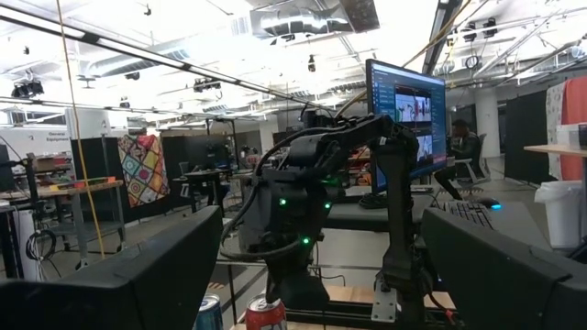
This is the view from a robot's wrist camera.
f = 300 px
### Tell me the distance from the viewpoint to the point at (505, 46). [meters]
4.94 meters.

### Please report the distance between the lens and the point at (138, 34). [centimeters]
373 centimeters.

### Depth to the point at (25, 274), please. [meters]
2.61 meters.

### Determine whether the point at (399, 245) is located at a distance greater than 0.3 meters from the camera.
Yes.

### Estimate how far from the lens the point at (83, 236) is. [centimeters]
352 centimeters.

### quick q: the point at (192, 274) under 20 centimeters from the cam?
Yes.

